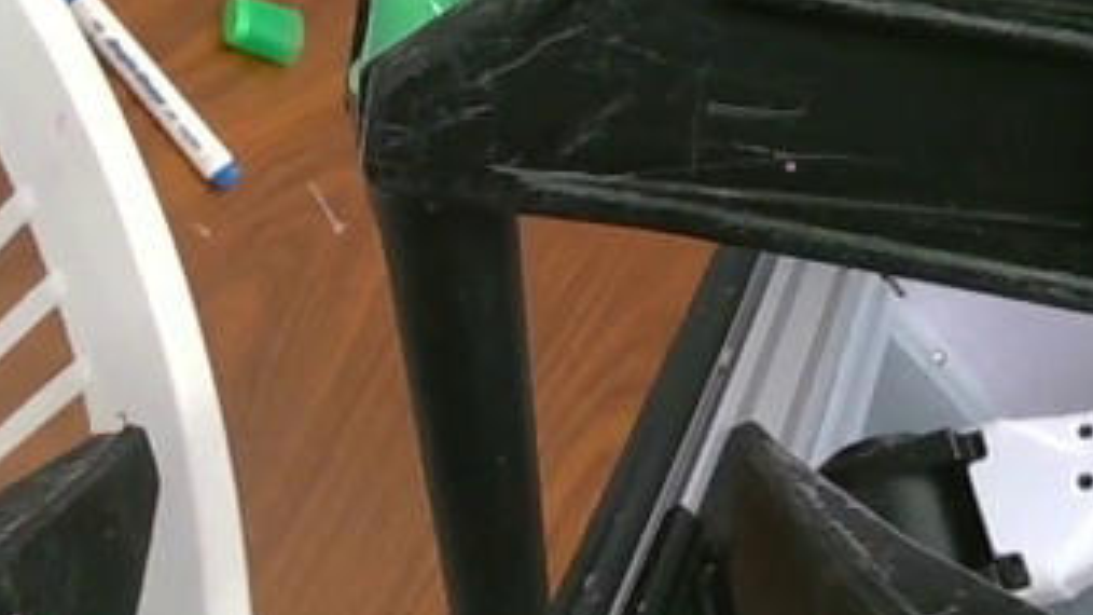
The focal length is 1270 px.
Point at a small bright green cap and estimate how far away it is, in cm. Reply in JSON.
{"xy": [266, 30], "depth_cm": 54.0}
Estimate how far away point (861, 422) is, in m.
0.715
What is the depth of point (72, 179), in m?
0.287
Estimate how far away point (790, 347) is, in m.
0.700
